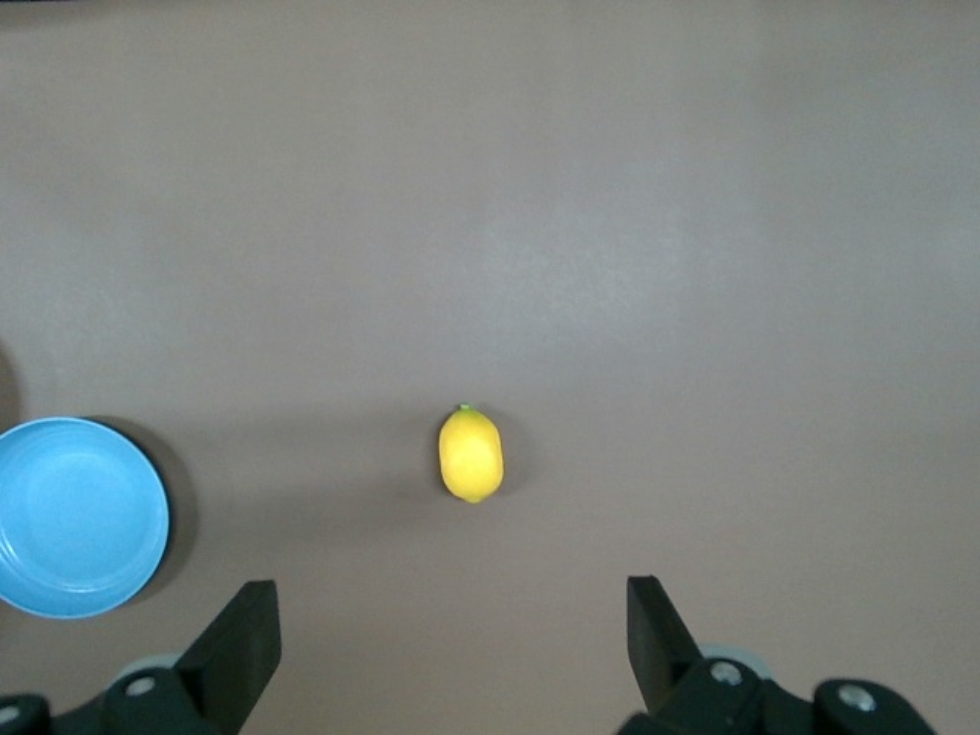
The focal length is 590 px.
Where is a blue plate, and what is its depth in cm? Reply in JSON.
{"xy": [83, 498], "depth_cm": 58.3}
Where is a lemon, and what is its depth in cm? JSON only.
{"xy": [470, 455], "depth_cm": 54.1}
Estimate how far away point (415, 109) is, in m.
0.579
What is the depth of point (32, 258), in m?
0.578
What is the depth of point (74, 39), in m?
0.568
